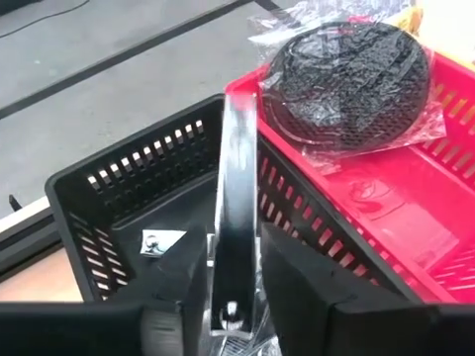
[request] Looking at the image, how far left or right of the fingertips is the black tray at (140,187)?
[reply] 0.053 metres left
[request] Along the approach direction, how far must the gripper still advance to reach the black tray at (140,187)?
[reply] 0.088 metres
